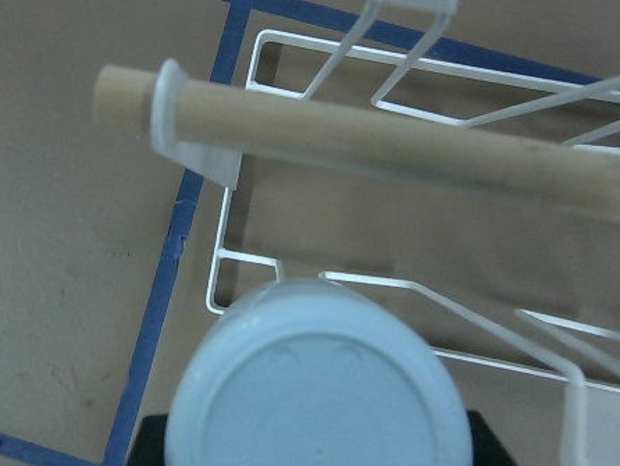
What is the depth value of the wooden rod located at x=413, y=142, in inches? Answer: 5.1
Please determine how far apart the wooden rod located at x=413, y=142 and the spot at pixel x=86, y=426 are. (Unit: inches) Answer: 9.5
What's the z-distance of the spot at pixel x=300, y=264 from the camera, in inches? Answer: 11.9
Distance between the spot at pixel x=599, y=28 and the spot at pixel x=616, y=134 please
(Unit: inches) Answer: 2.0
